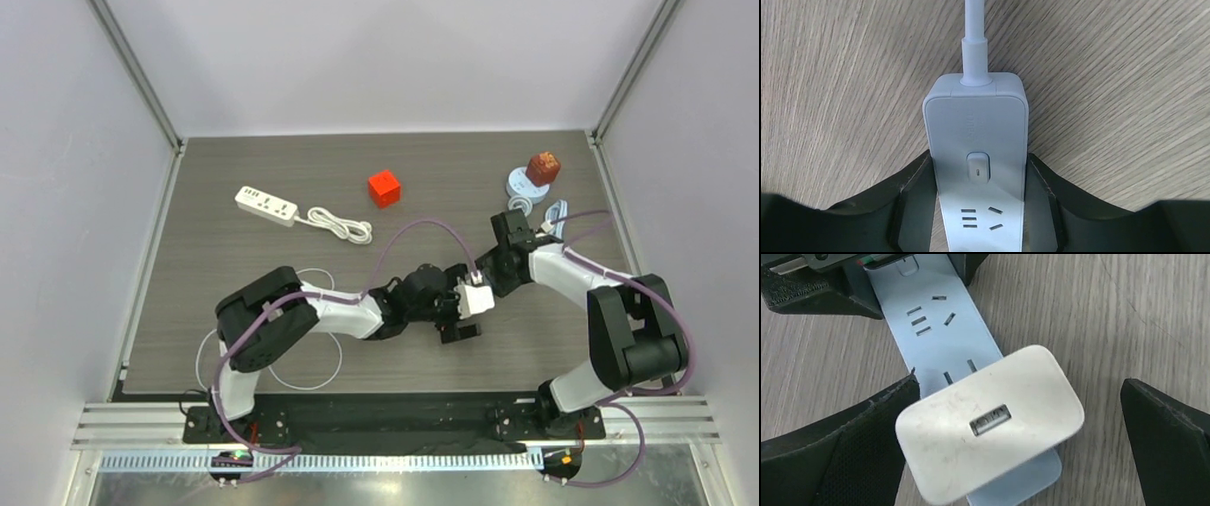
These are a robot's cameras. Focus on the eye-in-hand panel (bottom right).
Please tell me how long the white plug at 989,432 is.
about 1.9 inches
Do you know how wide the white plug at 989,432 is?
about 1.1 inches
Camera-wise, the white plug at 989,432 or the pale blue socket strip at 932,318, which is closer?
the white plug
